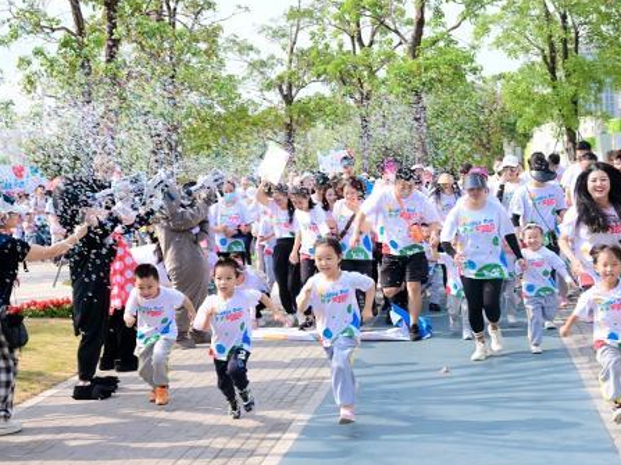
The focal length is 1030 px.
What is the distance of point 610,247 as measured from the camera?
735cm

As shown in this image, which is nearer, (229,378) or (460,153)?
(229,378)

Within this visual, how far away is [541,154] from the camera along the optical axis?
43.2ft

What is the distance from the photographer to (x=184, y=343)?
1187cm

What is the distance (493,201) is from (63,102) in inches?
371

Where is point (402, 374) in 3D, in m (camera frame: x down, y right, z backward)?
(1.30, 0.84, -9.41)

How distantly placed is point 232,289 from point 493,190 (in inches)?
326

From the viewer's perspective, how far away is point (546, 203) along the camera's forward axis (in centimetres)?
1259

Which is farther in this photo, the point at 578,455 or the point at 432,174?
the point at 432,174

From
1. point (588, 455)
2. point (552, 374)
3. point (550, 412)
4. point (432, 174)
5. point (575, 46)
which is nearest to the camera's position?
point (588, 455)

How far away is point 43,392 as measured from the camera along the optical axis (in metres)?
9.54

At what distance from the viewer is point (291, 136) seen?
47.7m

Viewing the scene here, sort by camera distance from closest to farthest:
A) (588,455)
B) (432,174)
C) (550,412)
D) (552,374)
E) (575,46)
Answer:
(588,455)
(550,412)
(552,374)
(432,174)
(575,46)

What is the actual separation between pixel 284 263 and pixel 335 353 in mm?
5818

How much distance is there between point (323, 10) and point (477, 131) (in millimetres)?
28479

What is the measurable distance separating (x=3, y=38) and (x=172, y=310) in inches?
460

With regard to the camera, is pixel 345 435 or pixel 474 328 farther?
pixel 474 328

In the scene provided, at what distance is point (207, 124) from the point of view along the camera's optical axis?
27761 mm

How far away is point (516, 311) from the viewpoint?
13.0 meters

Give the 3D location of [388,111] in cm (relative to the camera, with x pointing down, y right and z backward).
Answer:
(-476, 306, -4035)

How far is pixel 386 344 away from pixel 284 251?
9.01ft

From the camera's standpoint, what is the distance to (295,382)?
936cm

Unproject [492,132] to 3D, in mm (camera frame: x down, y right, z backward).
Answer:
(-6712, 12209, -68554)
